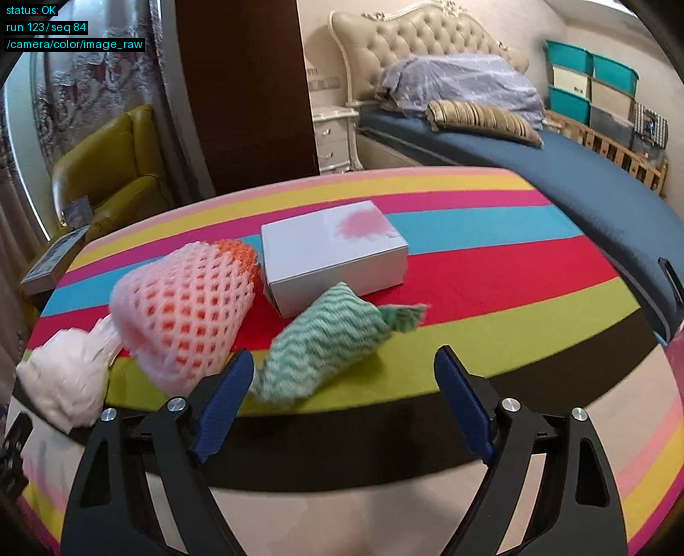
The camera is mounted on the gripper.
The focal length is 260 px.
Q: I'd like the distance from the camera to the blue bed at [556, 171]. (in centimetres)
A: 66.4cm
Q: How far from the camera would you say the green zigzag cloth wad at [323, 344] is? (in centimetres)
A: 11.7cm
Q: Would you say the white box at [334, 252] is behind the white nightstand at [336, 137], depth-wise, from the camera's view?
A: no
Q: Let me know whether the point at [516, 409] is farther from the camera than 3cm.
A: yes
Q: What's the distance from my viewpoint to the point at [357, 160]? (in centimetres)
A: 148.8cm
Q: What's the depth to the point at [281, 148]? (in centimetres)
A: 55.1cm
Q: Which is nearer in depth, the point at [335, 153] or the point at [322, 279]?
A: the point at [322, 279]
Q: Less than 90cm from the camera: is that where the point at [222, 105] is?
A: yes
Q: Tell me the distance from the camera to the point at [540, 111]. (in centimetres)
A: 123.9cm
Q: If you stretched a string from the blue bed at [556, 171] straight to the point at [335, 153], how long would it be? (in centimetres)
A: 114.9cm
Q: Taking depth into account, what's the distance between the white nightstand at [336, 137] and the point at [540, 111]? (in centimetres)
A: 158.0cm
